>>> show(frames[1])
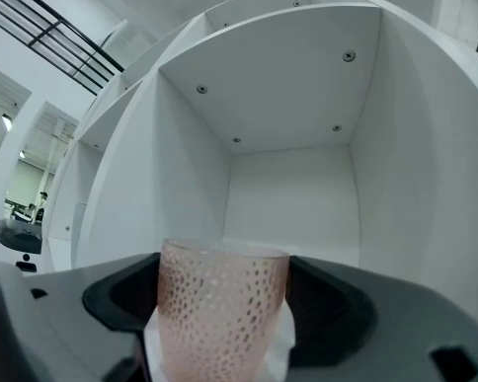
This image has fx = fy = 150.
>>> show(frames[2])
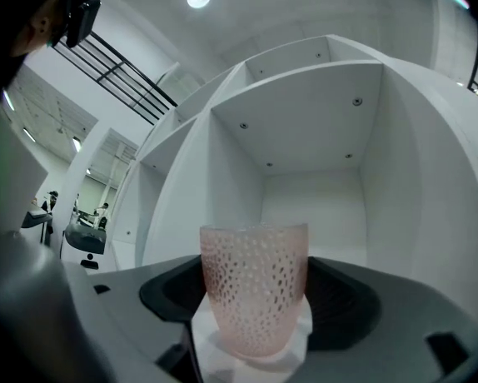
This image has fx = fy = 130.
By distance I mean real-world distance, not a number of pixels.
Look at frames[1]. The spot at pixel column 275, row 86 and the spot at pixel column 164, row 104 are 14.2 cm apart.
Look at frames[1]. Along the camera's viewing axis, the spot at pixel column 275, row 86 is 16.3 cm out.
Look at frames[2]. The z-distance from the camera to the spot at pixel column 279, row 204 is 31.0 cm.
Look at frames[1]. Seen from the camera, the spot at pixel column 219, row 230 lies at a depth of 28.6 cm.
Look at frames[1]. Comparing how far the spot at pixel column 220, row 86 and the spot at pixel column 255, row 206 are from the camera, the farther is the spot at pixel column 255, row 206.
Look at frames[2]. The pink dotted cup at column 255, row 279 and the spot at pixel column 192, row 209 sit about 13.1 cm from each other.
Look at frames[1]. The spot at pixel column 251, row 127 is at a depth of 24.4 cm.
